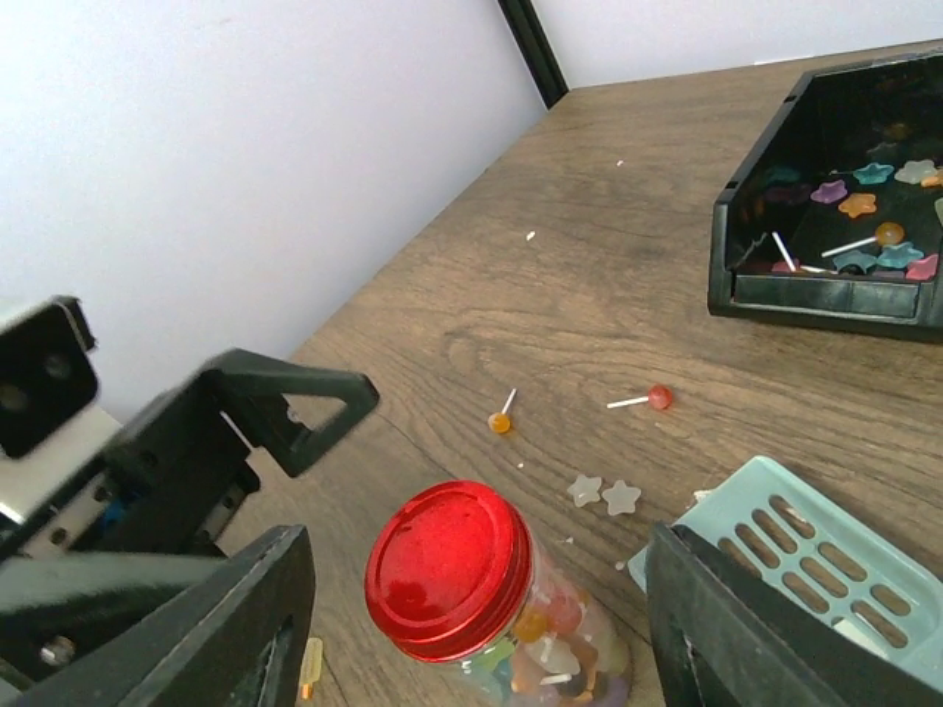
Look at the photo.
Exceeds 9 centimetres in width: the red lid at 447,581? Yes or no? no
From the camera, how far is the red lid at 447,581? 20.0 centimetres
